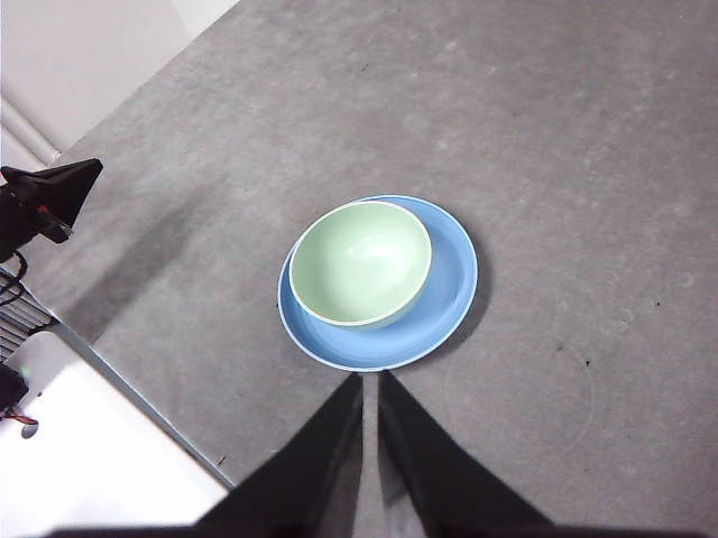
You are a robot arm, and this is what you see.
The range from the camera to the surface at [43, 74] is 120.3 cm.
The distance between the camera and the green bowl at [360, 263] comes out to 51.8 cm.
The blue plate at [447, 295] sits 48.2 cm from the camera.
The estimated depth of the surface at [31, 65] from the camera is 117.6 cm.
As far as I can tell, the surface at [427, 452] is 8.3 cm from the camera.
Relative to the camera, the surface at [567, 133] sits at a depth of 56.2 cm.
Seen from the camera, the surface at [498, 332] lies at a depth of 45.9 cm.
